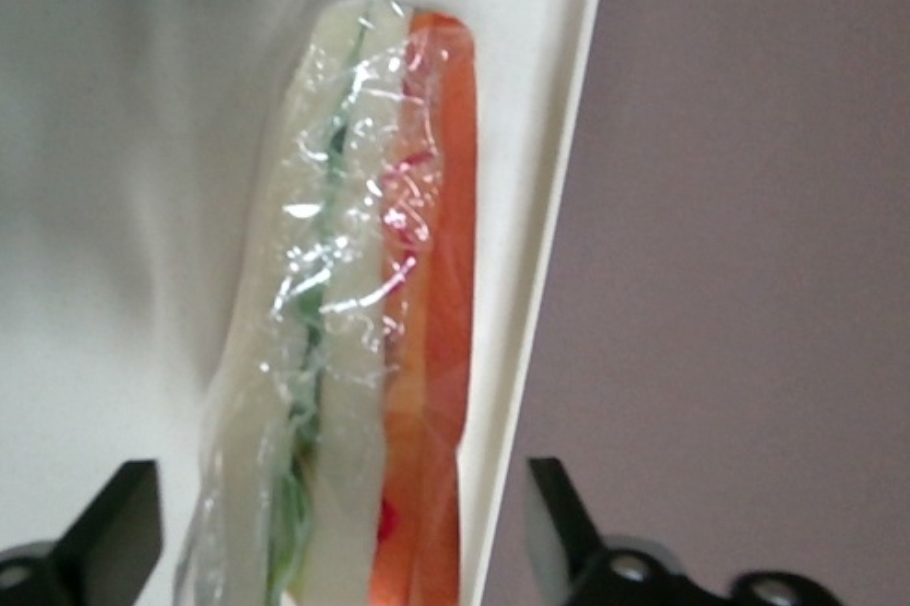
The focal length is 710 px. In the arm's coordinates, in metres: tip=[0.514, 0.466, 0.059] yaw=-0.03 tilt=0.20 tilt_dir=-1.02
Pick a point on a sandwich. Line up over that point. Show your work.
Sandwich: at (360, 339)
Spot straight below the gripper: (347, 453)
Offset right in the picture ≈ 0.005 m
Offset up in the picture ≈ 0.024 m
Picture right, in the arm's axes = (cos(yaw), sin(yaw)) = (cos(-0.03), sin(-0.03)) = (1.000, -0.030)
Picture up, in the arm's axes = (-sin(yaw), cos(yaw)) = (0.030, 1.000)
Move = offset right × picture right + offset up × picture up = 0.005 × (1.000, -0.030) + 0.024 × (0.030, 1.000) = (0.006, 0.024) m
Goal = tip + move = (0.514, 0.466) + (0.006, 0.024) = (0.520, 0.490) m
Length of the move = √(0.006² + 0.024²) = 0.025 m
Already lined up (within 0.02 m)? 0.025 ≥ 0.02, so no
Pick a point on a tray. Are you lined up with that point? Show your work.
Tray: at (19, 157)
Spot straight below the gripper: (347, 453)
Offset right in the picture ≈ -0.083 m
Offset up in the picture ≈ 0.062 m
Picture right, in the arm's axes = (cos(yaw), sin(yaw)) = (cos(-0.03), sin(-0.03)) = (1.000, -0.030)
Picture up, in the arm's axes = (-sin(yaw), cos(yaw)) = (0.030, 1.000)
Move = offset right × picture right + offset up × picture up = -0.083 × (1.000, -0.030) + 0.062 × (0.030, 1.000) = (-0.081, 0.064) m
Goal = tip + move = (0.514, 0.466) + (-0.081, 0.064) = (0.433, 0.530) m
Length of the move = √((-0.081)² + 0.064²) = 0.103 m
Lined up (within 0.02 m)? 0.103 ≥ 0.02, so no
